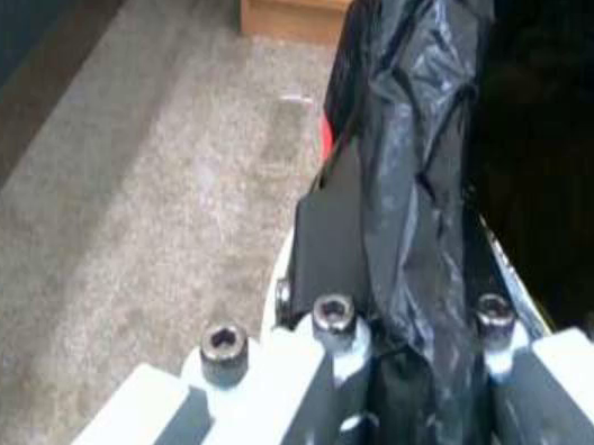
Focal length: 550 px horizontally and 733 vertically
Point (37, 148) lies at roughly 0.742 meters from the camera.
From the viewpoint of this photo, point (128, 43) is 0.903 meters away.
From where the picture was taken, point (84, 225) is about 0.666 meters away.
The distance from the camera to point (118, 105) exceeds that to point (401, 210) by 0.706 meters.
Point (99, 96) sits 0.817 meters from the camera.
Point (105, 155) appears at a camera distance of 0.740 meters.
